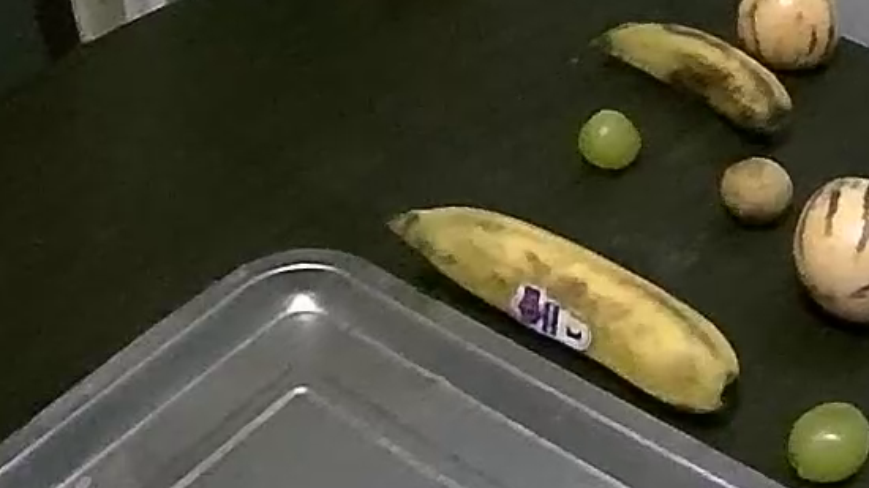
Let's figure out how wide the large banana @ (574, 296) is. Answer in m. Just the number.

0.035

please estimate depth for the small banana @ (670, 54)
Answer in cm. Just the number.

55.7

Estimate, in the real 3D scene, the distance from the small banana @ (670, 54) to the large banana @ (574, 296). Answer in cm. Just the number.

18.2

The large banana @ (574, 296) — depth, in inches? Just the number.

16.4

